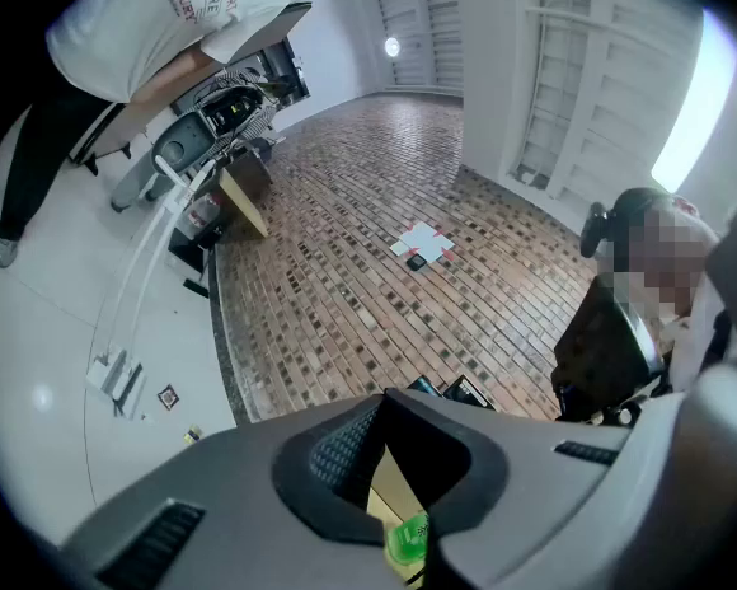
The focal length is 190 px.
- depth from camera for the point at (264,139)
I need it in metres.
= 2.5
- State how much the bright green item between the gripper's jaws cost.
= Can't tell from the photo.
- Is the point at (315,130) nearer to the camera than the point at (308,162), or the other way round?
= point at (308,162)
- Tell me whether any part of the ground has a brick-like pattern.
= Yes, part of the ground has a brick-like pattern.
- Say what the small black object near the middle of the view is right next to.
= The small black object is next to a white piece with red marks.
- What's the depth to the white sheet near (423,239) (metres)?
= 1.1
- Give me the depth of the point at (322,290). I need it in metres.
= 1.1
